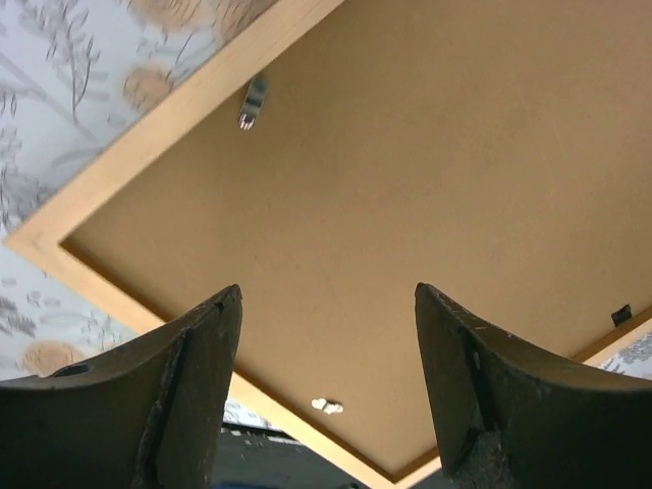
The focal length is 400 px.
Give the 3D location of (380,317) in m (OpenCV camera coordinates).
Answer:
(0.032, 0.047, 0.264)

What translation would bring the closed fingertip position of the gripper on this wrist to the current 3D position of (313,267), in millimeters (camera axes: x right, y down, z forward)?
(-9, -7, 85)

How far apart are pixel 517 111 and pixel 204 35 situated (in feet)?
0.54

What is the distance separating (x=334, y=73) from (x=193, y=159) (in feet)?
0.26

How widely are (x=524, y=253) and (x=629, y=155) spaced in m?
0.09

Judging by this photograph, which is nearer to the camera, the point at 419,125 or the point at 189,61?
the point at 189,61

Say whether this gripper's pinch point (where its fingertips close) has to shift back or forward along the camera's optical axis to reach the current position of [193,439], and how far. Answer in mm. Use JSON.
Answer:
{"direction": "back", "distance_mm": 50}

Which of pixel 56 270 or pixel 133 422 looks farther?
pixel 56 270

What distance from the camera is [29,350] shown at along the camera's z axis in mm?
218

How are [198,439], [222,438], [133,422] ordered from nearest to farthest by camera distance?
[133,422] < [198,439] < [222,438]

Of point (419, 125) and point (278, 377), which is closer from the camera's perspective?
point (419, 125)

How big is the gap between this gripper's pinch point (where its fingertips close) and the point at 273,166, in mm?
84

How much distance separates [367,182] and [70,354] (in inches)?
7.62

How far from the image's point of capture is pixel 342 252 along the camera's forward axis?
234mm

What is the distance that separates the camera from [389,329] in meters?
0.27

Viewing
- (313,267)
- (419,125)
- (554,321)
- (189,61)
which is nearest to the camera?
(189,61)

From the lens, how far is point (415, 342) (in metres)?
0.28

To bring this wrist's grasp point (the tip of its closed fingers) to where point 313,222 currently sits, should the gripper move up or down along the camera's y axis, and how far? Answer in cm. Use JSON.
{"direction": "up", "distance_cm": 3.2}

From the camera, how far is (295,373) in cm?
26.8

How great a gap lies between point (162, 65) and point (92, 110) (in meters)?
0.04

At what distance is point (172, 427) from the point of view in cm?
8.7

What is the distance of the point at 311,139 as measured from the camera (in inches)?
7.82

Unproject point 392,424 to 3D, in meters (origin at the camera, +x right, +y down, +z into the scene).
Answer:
(0.049, 0.144, 0.320)

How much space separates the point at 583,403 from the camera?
51 mm

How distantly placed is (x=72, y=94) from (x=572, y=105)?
251mm

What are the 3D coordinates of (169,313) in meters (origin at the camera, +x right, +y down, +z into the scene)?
(-0.089, 0.037, 0.218)

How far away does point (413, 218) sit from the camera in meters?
0.23
